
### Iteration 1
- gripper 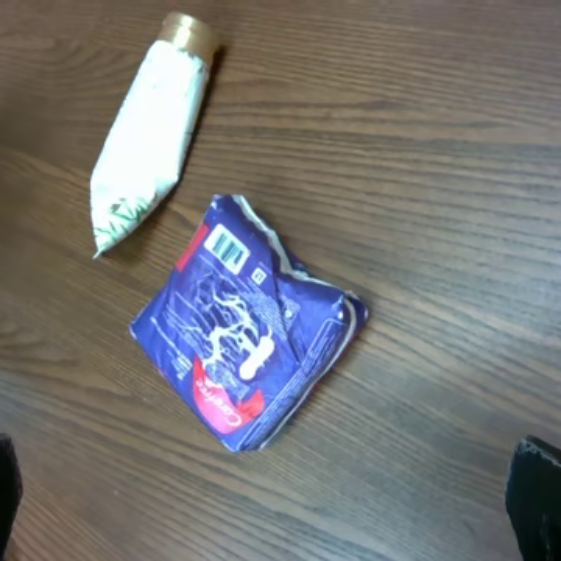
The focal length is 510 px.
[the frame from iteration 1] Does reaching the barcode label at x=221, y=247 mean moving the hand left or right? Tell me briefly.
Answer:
left

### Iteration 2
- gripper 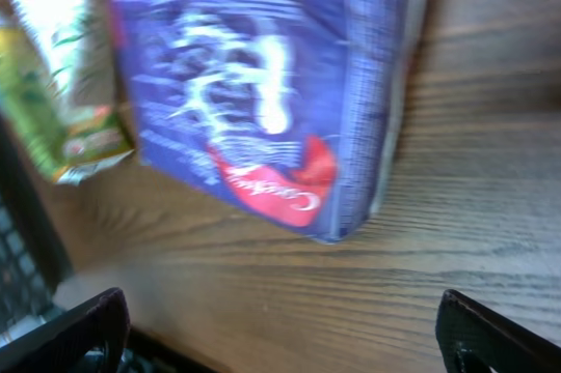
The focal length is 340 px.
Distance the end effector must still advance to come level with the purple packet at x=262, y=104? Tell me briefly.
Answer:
0.04 metres more.

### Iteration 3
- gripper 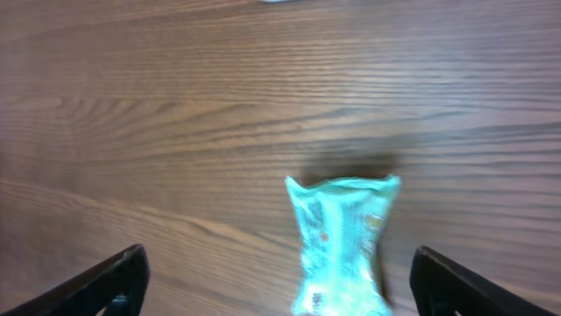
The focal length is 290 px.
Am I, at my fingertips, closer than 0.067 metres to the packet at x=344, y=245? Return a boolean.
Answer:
false

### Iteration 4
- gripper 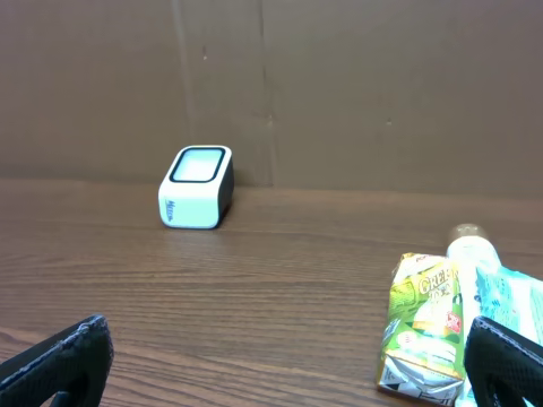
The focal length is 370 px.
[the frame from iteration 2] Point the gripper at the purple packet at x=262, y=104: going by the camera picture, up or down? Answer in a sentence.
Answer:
The gripper should go up.
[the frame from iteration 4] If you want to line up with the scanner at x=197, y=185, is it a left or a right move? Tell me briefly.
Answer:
My answer: left.
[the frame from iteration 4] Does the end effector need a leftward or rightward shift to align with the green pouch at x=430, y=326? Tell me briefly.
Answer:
Right, that's it.
